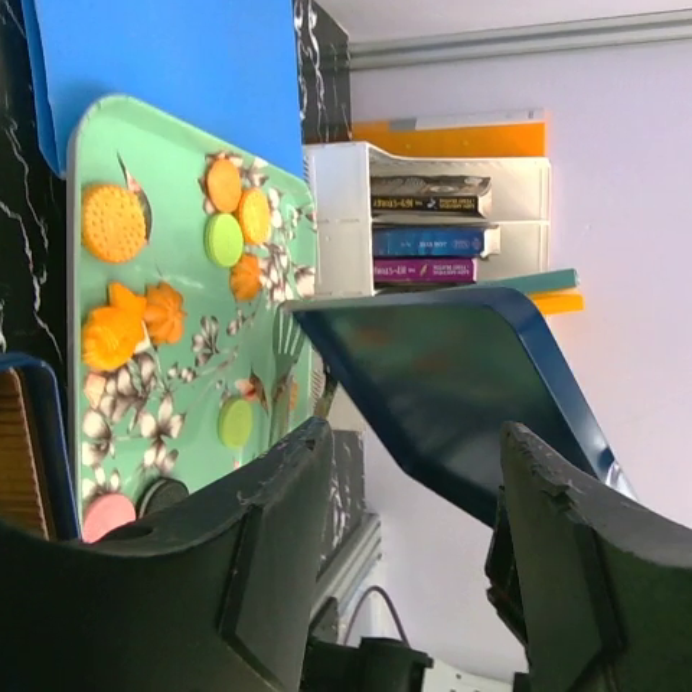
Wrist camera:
If this image were displayed normally, would the orange cookie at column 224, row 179 show up on the right or left half?
Answer:
left
From which side should air be blown at the orange cookie to move it toward the photo's middle, left or right?
Answer:
left
